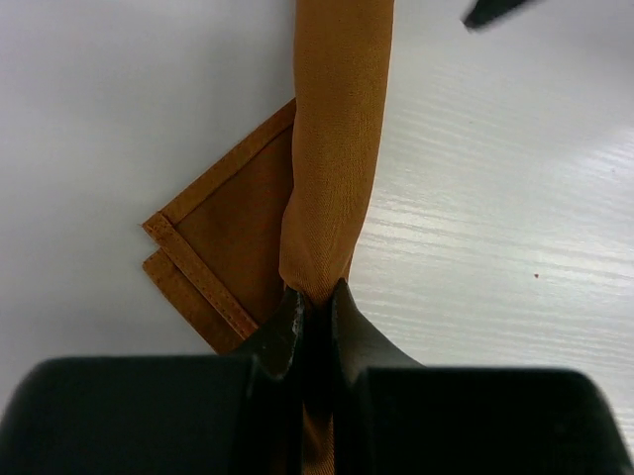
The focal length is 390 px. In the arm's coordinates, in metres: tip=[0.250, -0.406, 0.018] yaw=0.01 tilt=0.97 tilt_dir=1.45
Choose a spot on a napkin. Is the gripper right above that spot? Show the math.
Napkin: pixel (338, 148)
Where the gripper would land: (313, 286)
Error right in the picture: about 0.003 m
Error up in the picture: about 0.048 m
Picture right, in the arm's axes = (cos(yaw), sin(yaw)) = (cos(0.01), sin(0.01)) = (1.000, 0.010)
Picture up, in the arm's axes = (-sin(yaw), cos(yaw)) = (-0.010, 1.000)
Move = error right * picture right + error up * picture up = 0.003 * (1.000, 0.010) + 0.048 * (-0.010, 1.000) = (0.003, 0.048) m
Target = tip + move = (0.250, -0.406) + (0.003, 0.048) = (0.253, -0.358) m
Length of the move = sqrt(0.003^2 + 0.048^2) = 0.048 m
Lined up (within 0.02 m)? 0.048 >= 0.02, so no
